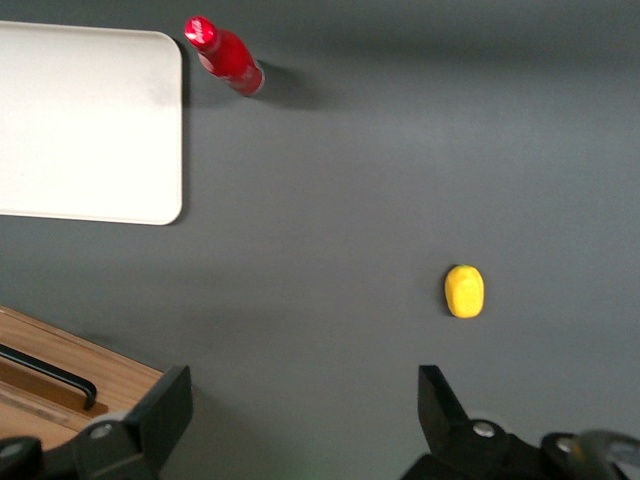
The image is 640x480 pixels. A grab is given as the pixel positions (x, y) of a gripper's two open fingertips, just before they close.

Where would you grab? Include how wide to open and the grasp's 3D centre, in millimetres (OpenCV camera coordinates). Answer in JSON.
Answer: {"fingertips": [[436, 305], [487, 276]], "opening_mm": 88, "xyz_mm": [205, 76, 575]}

